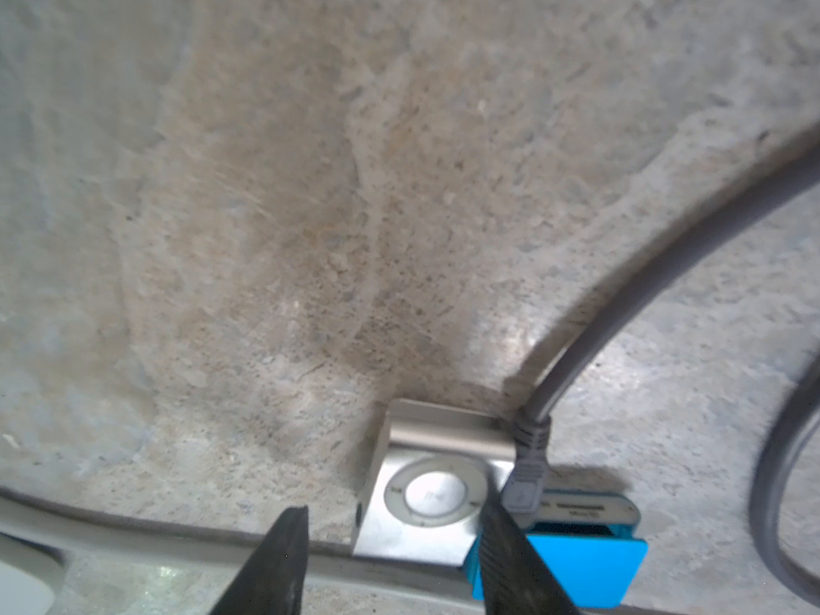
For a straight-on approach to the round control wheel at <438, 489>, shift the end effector 1.0 centimetres to the right and 0.8 centimetres up.
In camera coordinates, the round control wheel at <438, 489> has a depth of 9.3 centimetres.
